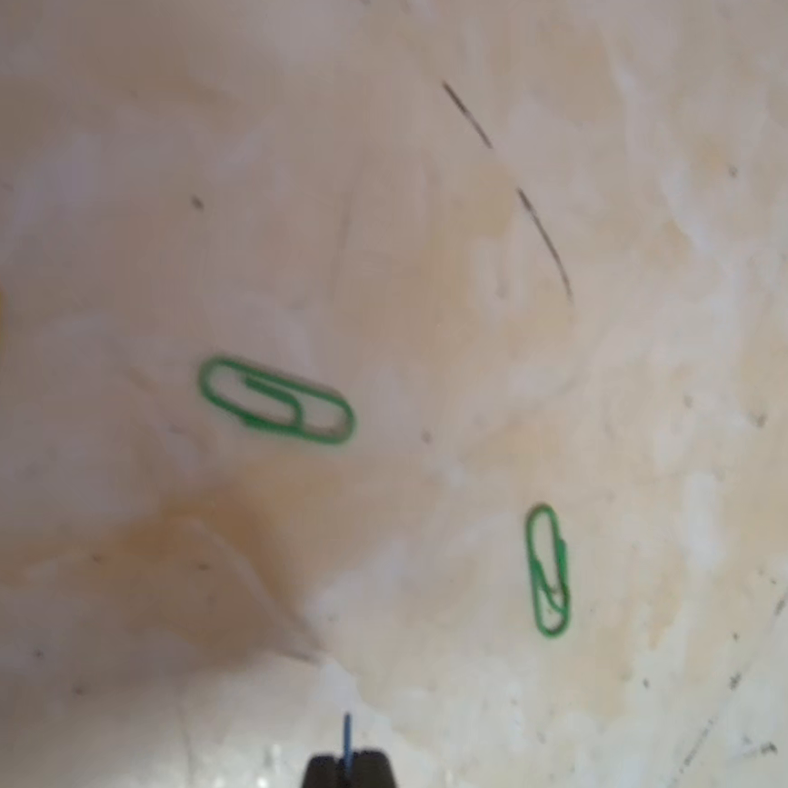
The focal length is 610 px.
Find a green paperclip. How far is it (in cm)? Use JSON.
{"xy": [270, 384], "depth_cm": 11.0}
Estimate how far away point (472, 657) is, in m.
0.13
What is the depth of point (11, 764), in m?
0.10
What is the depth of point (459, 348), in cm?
12.2
